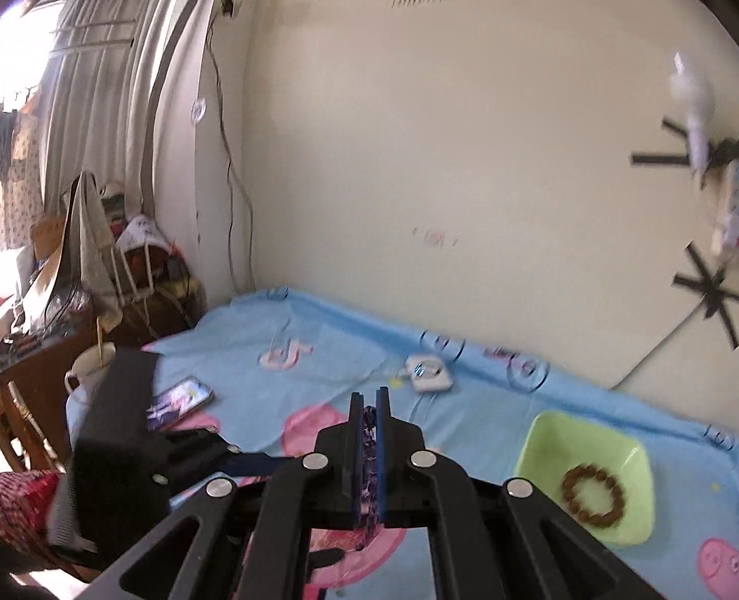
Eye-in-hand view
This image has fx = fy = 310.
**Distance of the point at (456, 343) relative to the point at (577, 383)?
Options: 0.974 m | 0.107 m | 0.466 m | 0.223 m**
0.223 m

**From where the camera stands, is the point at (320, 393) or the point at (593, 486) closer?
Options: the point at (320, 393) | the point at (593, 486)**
the point at (593, 486)

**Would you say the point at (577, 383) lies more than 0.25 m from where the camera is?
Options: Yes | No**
Yes

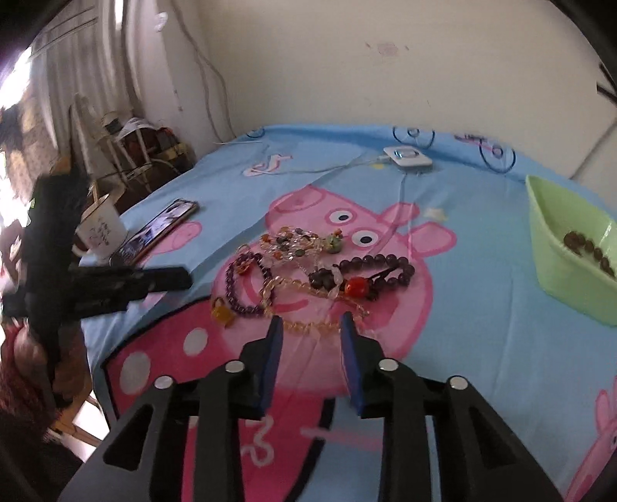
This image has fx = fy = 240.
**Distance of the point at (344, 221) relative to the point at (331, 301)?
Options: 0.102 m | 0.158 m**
0.102 m

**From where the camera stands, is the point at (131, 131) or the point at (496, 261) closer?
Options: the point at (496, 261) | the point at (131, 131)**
the point at (496, 261)

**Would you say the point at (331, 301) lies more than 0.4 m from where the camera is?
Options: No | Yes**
No

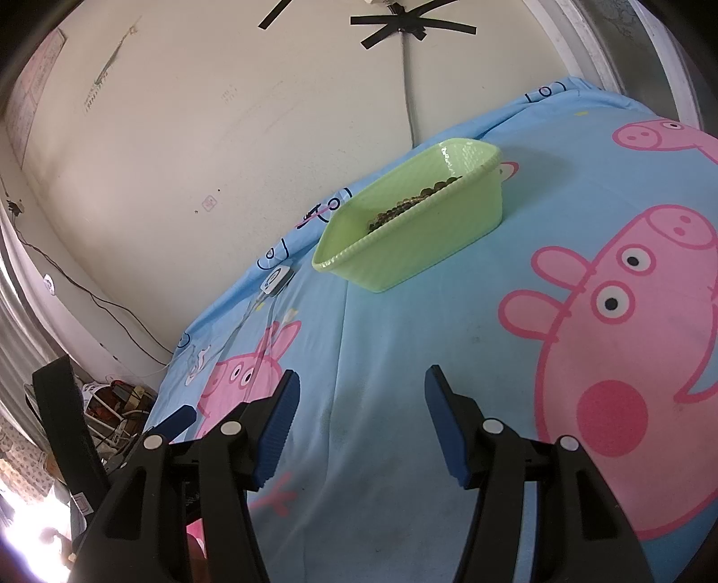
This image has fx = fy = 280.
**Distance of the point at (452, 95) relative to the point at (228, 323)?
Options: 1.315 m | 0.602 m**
0.602 m

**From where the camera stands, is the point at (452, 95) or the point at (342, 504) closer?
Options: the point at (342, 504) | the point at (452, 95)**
the point at (342, 504)

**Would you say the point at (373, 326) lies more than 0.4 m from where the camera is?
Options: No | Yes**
No

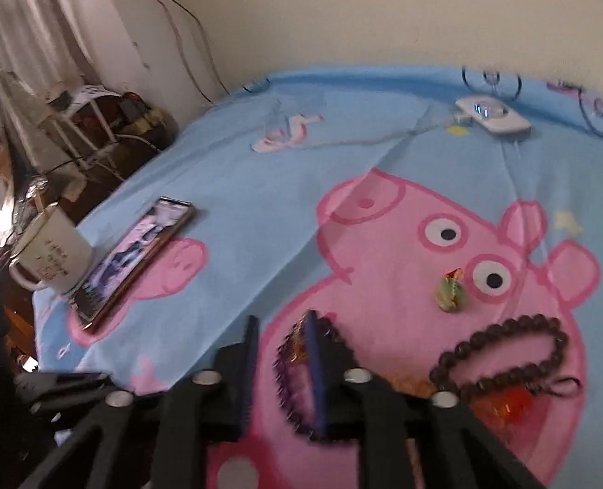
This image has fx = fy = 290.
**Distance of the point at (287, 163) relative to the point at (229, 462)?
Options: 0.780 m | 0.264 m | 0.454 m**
0.264 m

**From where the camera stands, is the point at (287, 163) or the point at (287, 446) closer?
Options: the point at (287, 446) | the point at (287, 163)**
the point at (287, 446)

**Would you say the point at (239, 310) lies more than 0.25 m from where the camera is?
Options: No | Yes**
No

